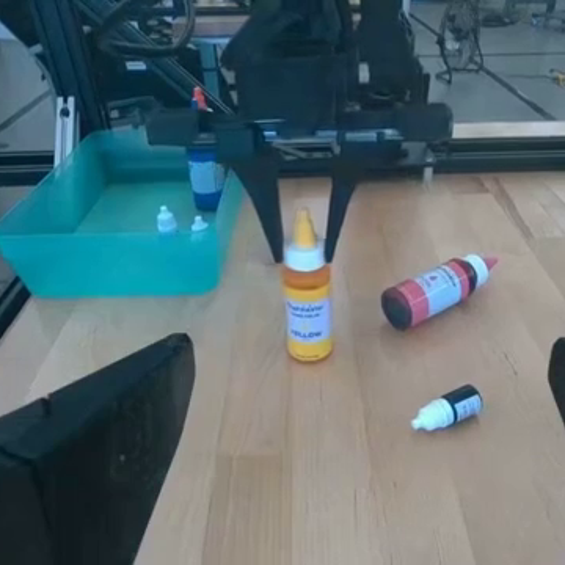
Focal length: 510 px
Q: Need to know: does aligning with the bottle seen at (429, 292) require a leftward move of the jaws? (yes/no)
A: No
Q: Compute the distance along the gripper's forward axis from the finger tips to the bottle seen at (429, 292). Use a full sentence.
A: The forward distance from the fingertips along the tool axis to the bottle seen at (429, 292) is 27.4cm.
